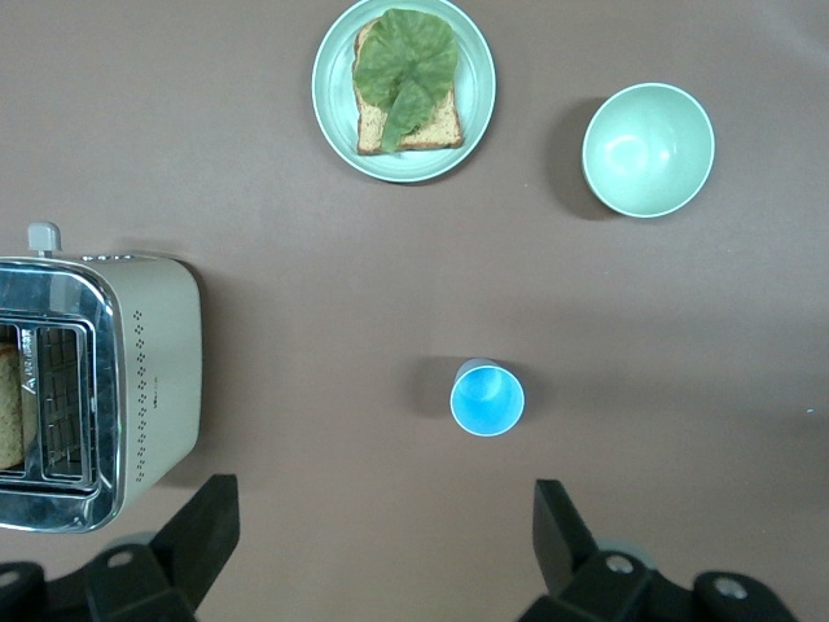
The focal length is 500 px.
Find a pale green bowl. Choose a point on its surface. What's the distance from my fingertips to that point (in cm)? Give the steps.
Where the fingertips would meet: at (387, 506), depth ≈ 16.4 cm
Pale green bowl: at (649, 139), depth ≈ 55.0 cm
Ahead = object depth - fingertip depth = 55.0 - 16.4 = 38.6 cm
Right of the fingertips ≈ 26.5 cm
Down from the fingertips ≈ -25.8 cm
Straight-line distance = sqrt(ahead^2 + right^2 + down^2) = sqrt(38.6^2 + 26.5^2 + (-25.8)^2) = 53.5 cm
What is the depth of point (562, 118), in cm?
56.3
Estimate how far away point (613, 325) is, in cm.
59.5
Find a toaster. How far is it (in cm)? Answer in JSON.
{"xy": [101, 329], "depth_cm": 43.3}
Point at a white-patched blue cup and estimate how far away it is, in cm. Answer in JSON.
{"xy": [487, 395], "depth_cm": 59.3}
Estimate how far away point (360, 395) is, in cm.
61.4
